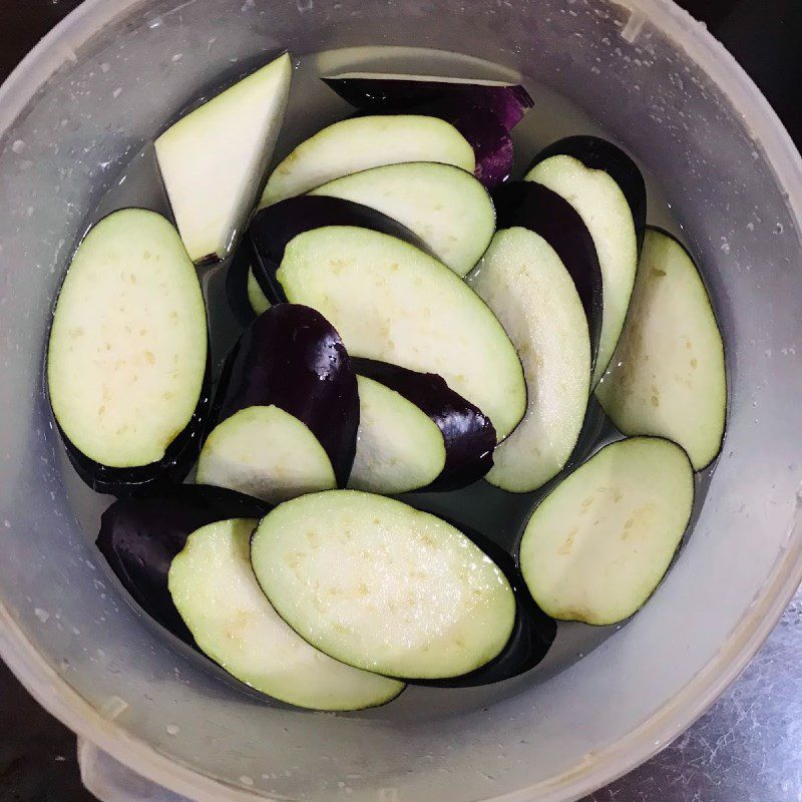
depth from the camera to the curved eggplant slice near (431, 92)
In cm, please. about 41.1 cm
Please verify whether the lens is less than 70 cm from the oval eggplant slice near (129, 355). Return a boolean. true
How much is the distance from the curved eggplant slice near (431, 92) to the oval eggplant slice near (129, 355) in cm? about 13.6 cm
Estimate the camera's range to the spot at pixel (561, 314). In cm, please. about 38.5 cm
